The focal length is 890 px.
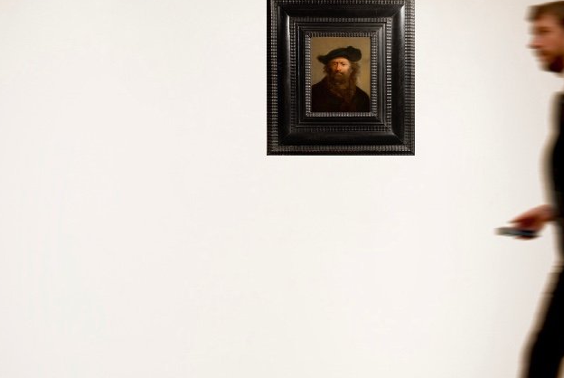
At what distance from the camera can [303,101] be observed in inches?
123

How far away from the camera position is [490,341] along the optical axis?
3216 millimetres

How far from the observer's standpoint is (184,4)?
3.06 meters

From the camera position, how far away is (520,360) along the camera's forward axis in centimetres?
322

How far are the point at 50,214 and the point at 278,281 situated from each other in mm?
838

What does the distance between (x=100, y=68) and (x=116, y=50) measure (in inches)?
3.2

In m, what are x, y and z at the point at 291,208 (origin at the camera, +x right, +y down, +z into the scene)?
(0.03, 0.07, 3.14)

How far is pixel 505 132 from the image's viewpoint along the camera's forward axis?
125 inches

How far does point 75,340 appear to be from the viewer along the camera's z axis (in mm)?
3093

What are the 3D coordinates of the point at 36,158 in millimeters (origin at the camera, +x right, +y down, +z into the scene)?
(-854, -106, 3035)

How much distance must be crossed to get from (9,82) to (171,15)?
0.61 m

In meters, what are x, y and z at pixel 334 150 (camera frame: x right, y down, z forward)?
(0.18, -0.13, 3.14)

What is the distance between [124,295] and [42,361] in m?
0.37

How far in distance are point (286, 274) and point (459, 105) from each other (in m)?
0.84

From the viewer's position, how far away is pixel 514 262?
3210mm

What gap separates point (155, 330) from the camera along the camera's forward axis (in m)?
3.12

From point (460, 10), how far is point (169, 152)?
112 centimetres

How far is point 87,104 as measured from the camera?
3.04 m
